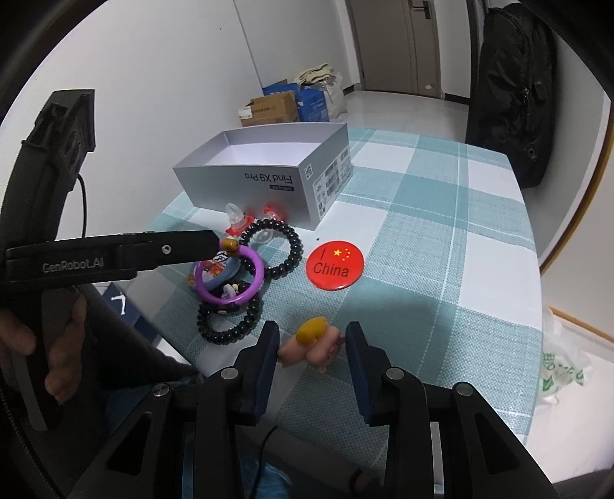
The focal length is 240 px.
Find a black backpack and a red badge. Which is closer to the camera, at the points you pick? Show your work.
Black backpack: at (493, 127), depth ≈ 29.9 cm
Red badge: at (335, 264), depth ≈ 16.8 cm
Compare the depths: 16.8 < 29.9
Closer: red badge
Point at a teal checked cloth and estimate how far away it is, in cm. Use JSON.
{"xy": [446, 293], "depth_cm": 14.1}
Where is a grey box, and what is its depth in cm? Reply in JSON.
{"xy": [292, 169], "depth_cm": 15.9}
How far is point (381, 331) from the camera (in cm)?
13.6
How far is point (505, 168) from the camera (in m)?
0.21
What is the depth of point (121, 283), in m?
0.21
